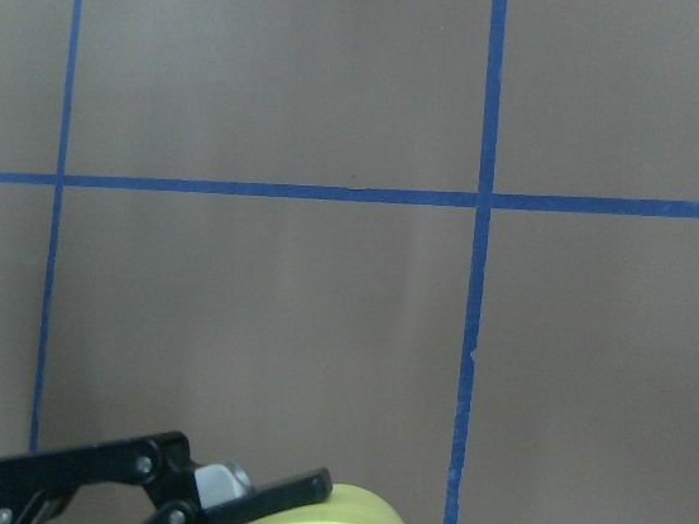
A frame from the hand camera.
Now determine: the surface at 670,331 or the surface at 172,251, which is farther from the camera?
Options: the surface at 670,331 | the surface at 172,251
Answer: the surface at 172,251
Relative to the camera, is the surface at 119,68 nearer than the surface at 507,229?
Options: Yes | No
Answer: No
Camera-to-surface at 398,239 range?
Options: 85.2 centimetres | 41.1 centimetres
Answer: 41.1 centimetres
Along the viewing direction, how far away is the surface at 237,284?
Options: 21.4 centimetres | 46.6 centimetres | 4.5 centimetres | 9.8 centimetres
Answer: 46.6 centimetres
